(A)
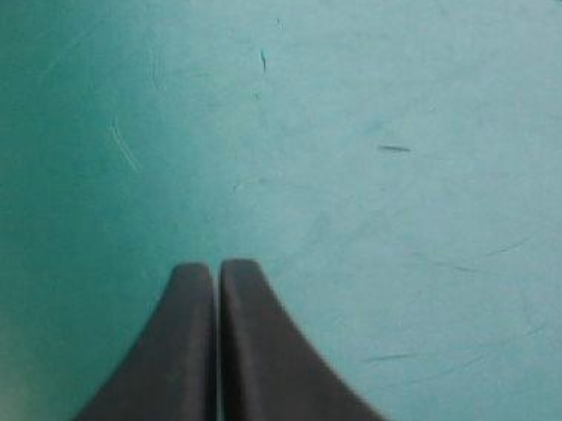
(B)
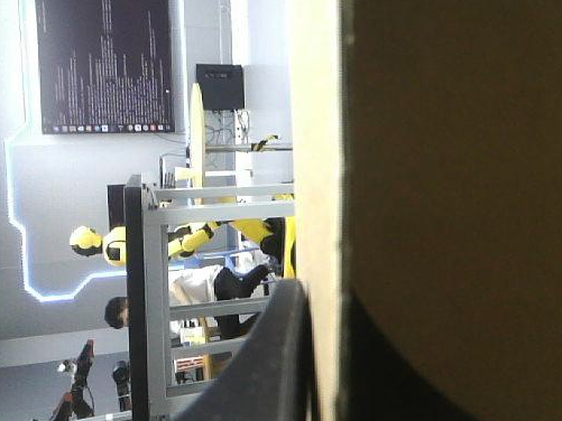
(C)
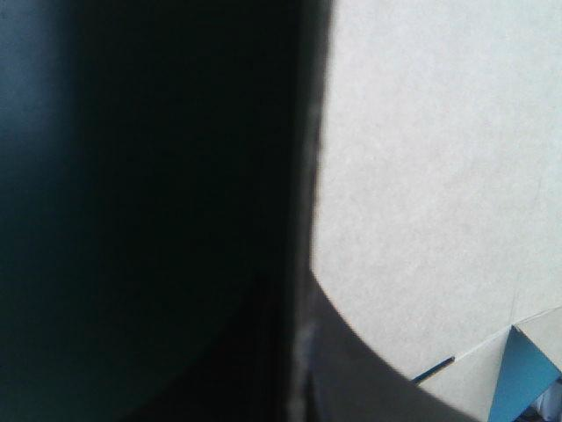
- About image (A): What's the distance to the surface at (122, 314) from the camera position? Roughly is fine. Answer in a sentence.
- Judging by eye, the surface at (122, 314) is 222 millimetres from the camera.
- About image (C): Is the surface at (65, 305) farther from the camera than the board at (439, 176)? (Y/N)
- N
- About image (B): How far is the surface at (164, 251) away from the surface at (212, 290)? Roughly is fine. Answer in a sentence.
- A straight line from the surface at (164, 251) to the surface at (212, 290) would be 1990 millimetres long.
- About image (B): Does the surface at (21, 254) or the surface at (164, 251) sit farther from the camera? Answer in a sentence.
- For the surface at (21, 254) versus the surface at (164, 251), the deeper object is the surface at (21, 254).
